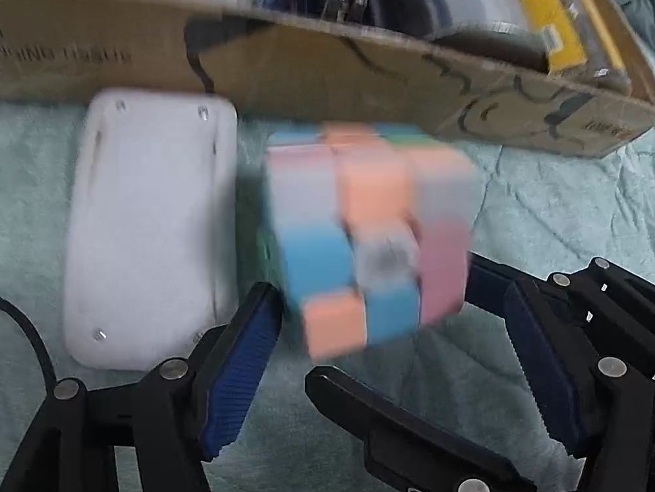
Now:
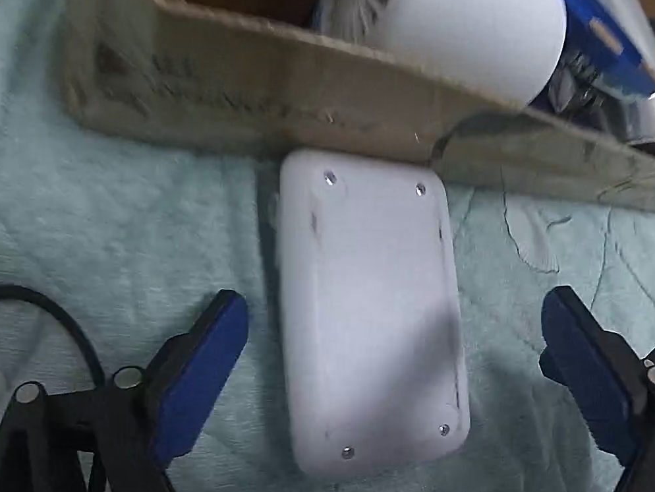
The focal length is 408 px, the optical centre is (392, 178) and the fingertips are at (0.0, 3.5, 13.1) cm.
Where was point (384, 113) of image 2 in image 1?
[122, 40]
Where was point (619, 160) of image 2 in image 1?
[416, 61]
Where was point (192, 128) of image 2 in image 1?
[26, 81]
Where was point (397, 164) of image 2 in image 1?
[187, 94]
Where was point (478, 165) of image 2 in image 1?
[274, 91]
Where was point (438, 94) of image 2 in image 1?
[145, 12]
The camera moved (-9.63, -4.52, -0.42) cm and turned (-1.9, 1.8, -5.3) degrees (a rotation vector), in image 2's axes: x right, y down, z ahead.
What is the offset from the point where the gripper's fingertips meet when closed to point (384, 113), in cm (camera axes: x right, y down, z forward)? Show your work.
Same point in image 1: (122, 40)
Lens distortion: too large to triangulate
Depth by eye ≈ 12.0 cm
Right of the camera = (x - centre x) × depth / focal length = (384 - 392) × 12.0 / 408 = -0.2 cm
Down from the camera = (y - centre y) × depth / focal length = (113 - 178) × 12.0 / 408 = -1.9 cm
Offset = (right, down, depth) - fingertips = (-0.2, -1.9, 12.0) - (0.0, 3.5, 13.1) = (-0.2, -5.4, -1.1) cm
Between the fingers? no
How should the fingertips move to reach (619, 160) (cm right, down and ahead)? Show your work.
Same point in image 1: (416, 61)
Lens distortion: too large to triangulate
Depth by eye ≈ 17.1 cm
Right of the camera ≈ 10.7 cm
Down from the camera ≈ -0.9 cm
Offset = (right, down, depth) - fingertips = (10.7, -0.9, 17.1) - (0.0, 3.5, 13.1) = (10.7, -4.4, 4.0) cm
Between the fingers? no
